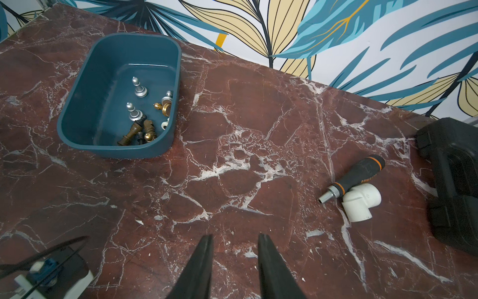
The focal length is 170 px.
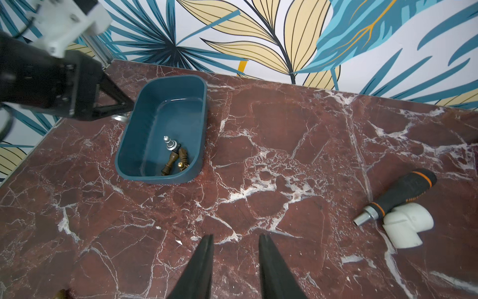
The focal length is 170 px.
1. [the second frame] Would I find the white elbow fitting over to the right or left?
right
